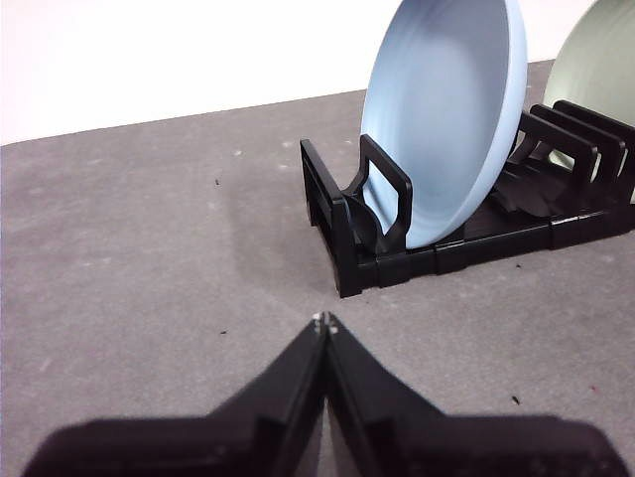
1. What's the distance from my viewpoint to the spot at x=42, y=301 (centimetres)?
About 34.9 centimetres.
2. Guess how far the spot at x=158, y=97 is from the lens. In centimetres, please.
About 71.9 centimetres.
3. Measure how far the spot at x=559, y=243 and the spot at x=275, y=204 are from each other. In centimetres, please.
About 25.5 centimetres.
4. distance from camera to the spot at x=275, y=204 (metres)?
About 0.452 metres.
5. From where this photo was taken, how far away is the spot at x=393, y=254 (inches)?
About 12.7 inches.
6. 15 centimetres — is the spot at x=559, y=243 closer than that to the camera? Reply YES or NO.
NO.
